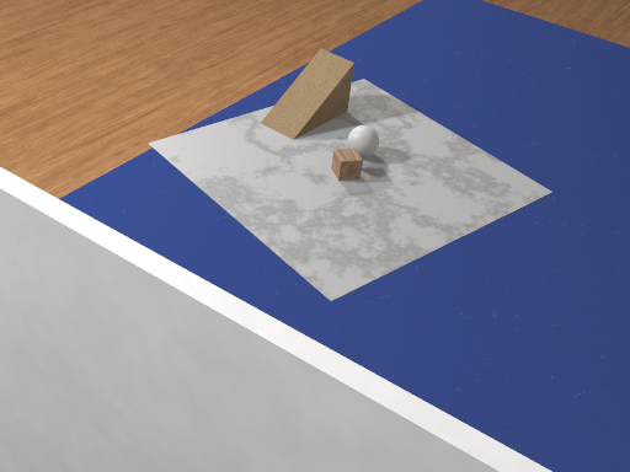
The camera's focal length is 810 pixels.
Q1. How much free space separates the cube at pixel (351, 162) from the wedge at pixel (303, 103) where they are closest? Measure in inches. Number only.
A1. 3.3

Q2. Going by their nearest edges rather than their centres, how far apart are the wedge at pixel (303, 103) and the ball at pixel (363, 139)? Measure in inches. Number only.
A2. 2.6

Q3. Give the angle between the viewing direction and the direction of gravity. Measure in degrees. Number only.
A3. 53

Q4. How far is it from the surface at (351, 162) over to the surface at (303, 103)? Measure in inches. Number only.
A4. 6.2

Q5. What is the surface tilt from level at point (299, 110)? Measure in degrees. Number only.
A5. 32

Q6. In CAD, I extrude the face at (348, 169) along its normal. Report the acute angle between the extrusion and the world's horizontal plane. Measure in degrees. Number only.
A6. 0

